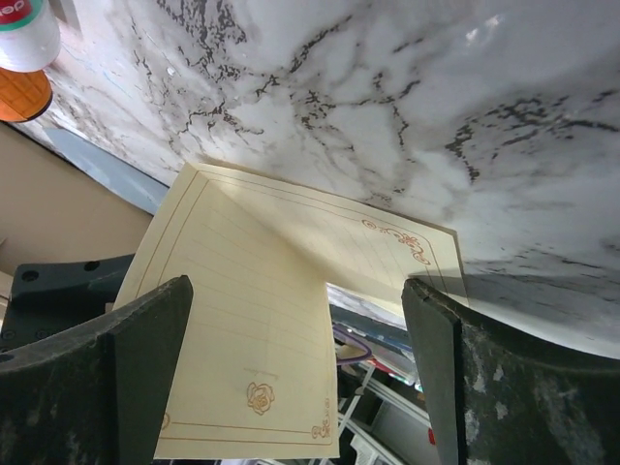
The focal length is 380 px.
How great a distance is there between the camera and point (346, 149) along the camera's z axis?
0.276 ft

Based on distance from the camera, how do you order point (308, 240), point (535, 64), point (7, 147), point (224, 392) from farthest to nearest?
point (7, 147), point (308, 240), point (224, 392), point (535, 64)

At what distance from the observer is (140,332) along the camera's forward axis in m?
0.104

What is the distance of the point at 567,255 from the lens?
2.98 inches

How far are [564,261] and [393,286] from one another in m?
0.094

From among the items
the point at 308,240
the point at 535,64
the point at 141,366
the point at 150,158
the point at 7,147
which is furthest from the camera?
the point at 7,147

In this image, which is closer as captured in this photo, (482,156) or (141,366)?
(482,156)

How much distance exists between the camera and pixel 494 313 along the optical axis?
0.434 ft

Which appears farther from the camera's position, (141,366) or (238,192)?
(238,192)

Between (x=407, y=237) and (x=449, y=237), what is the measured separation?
1.6cm

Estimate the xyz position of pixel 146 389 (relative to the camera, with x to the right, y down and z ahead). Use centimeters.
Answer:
(-4.7, 4.4, 10.7)

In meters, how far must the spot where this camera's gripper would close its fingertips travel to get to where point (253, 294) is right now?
0.032

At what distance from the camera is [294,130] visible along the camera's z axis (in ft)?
0.291

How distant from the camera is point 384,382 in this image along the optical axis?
2.727 meters

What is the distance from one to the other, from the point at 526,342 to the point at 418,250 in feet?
0.136

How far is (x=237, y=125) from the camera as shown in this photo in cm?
10.3

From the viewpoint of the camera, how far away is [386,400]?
271.9cm

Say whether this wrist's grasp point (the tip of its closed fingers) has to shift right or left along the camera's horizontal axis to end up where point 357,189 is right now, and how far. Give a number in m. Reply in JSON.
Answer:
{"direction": "right", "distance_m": 0.018}

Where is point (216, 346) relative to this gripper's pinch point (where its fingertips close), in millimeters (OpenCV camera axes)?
(-32, 24, 0)

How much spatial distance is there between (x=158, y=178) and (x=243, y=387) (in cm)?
15.5

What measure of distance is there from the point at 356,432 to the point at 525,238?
295.5 centimetres

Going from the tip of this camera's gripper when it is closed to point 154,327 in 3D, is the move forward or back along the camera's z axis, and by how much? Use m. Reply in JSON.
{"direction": "back", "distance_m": 0.037}

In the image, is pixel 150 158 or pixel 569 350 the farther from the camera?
pixel 150 158

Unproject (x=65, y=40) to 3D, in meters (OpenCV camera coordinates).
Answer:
(-0.075, -0.059, 0.113)

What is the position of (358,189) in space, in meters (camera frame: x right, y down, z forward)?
(0.012, -0.012, 0.100)

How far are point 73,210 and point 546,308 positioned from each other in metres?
0.555

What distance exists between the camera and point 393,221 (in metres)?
0.106
